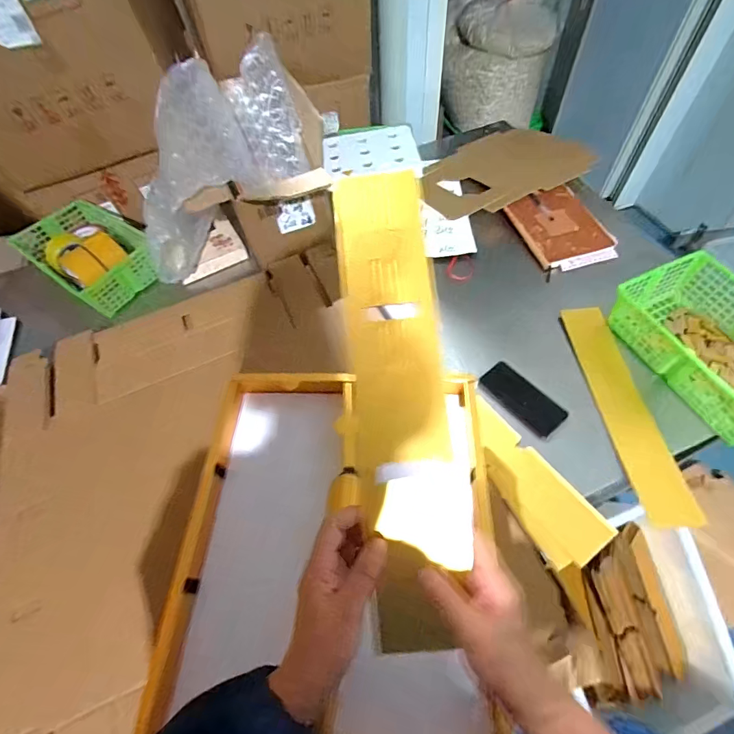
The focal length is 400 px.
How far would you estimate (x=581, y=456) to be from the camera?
78.9 cm

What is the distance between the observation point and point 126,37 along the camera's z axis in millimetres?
822

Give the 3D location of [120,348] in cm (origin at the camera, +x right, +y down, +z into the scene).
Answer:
(-47.4, -3.6, 75.9)

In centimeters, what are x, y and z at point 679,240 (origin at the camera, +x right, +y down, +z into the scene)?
(136.3, -55.1, 172.5)

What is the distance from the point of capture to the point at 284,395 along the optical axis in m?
0.66

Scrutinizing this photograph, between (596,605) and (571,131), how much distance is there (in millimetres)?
2093

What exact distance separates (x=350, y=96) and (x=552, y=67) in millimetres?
1485

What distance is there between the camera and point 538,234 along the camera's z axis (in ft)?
3.02

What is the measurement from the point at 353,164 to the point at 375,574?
36.78 inches

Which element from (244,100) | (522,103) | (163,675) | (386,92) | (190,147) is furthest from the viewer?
(522,103)

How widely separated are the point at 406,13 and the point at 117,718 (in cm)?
153.0

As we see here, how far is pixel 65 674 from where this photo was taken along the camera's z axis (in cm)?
62.7

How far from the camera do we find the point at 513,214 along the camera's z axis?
960 mm

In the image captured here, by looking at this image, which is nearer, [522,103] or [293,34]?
[293,34]

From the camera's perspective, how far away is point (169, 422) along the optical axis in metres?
0.77

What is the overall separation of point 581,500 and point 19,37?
1306mm

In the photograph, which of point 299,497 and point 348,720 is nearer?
point 348,720

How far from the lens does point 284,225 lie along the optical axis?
0.85m

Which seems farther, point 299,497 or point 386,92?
point 386,92

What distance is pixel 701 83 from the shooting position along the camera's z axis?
57.86 inches

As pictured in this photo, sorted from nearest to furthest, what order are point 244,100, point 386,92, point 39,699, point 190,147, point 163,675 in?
point 163,675 → point 39,699 → point 190,147 → point 244,100 → point 386,92

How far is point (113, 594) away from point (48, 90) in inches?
41.23

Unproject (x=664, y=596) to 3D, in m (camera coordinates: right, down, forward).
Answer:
(0.733, 0.565, 0.974)
